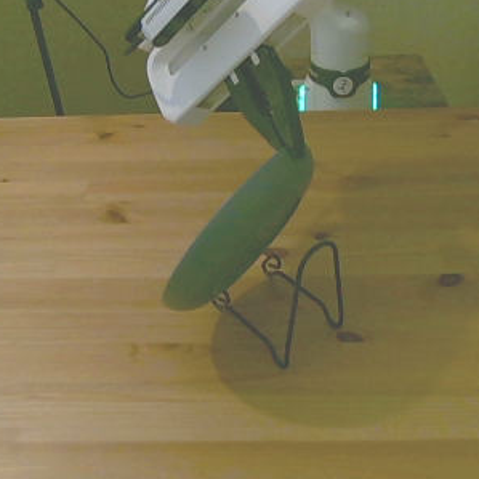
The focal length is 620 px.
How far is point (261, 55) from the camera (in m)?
0.53
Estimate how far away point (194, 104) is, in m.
0.59
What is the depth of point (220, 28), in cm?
55.5
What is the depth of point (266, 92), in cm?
52.9
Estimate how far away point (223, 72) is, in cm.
55.7
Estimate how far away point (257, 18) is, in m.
0.53
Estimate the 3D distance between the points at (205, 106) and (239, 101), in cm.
6.3
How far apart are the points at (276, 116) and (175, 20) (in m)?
0.15
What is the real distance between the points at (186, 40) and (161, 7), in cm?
3.8
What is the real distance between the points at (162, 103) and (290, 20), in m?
0.15
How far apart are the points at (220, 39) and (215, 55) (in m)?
0.01
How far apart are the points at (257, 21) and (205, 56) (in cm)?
6.3
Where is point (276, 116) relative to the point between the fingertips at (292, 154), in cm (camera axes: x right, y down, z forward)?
-1.4, -3.2, -0.2
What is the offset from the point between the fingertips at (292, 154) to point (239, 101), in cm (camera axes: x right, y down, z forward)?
-4.5, -4.7, 2.4
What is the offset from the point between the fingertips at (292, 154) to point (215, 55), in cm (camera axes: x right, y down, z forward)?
-6.7, -8.9, 3.4
